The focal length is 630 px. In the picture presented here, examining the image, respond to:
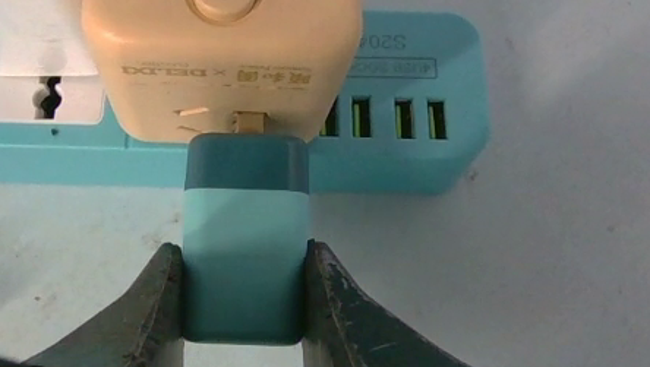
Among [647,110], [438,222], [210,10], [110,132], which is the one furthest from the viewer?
[647,110]

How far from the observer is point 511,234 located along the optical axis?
208 mm

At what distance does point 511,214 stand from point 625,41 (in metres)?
0.081

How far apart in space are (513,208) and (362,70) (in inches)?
2.71

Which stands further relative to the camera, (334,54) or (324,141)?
(324,141)

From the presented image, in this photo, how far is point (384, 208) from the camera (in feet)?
0.676

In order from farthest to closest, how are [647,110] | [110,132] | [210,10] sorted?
[647,110], [110,132], [210,10]

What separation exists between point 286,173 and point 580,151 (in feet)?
0.418

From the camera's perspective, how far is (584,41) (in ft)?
0.772

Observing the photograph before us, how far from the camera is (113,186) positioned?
196 millimetres

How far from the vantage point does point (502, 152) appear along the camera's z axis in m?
0.217

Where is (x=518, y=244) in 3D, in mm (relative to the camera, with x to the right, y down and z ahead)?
(60, 19, 207)

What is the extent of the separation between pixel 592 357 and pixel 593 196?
51 mm

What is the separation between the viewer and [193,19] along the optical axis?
0.400ft

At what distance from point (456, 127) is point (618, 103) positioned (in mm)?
79

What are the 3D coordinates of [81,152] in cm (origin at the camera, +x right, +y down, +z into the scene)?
(-6.9, -0.9, 17.2)

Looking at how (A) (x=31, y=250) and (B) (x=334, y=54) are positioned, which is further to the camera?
(A) (x=31, y=250)

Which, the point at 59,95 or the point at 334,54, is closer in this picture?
the point at 334,54

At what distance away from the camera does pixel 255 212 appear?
5.13 inches

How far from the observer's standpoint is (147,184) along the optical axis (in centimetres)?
19.6

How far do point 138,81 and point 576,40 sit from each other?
16.8 centimetres

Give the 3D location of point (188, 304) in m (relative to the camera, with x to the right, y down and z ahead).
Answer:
(-0.028, 0.025, 0.125)

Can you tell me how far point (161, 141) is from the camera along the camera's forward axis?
156mm
